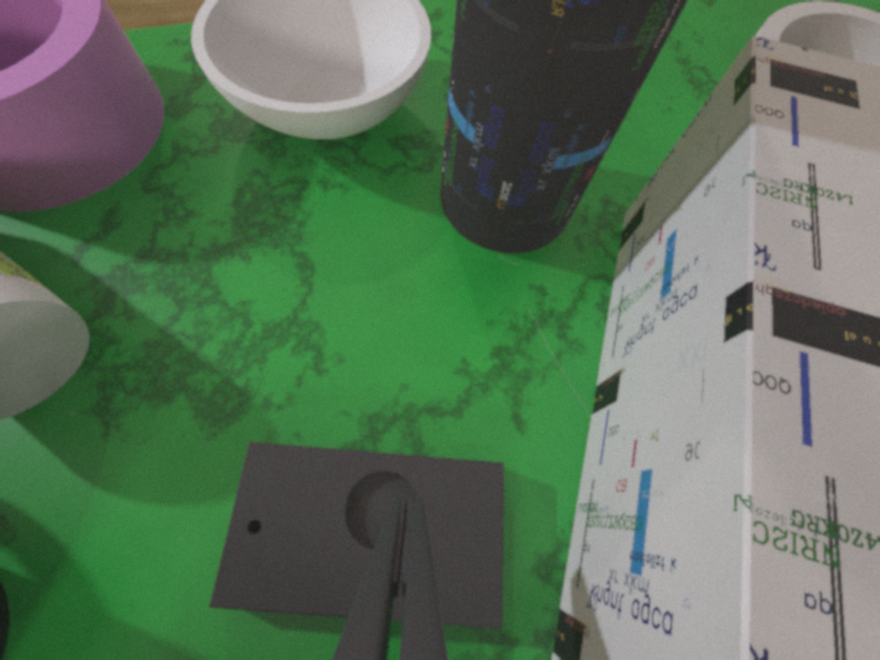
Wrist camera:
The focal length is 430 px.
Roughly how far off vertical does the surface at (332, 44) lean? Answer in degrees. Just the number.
48
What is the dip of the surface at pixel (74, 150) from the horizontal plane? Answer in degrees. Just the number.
90
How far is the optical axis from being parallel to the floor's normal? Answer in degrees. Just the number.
23
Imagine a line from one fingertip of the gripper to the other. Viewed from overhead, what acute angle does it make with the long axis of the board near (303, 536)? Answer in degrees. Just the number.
4
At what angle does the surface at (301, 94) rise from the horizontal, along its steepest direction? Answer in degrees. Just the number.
0
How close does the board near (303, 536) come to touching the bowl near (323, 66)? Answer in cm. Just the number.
12.4
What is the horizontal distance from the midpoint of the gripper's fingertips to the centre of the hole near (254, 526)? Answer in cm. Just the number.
4.9
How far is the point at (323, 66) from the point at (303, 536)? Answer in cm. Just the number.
22.4
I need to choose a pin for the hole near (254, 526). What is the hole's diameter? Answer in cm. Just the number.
0.4
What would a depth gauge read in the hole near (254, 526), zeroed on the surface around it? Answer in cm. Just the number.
0.5
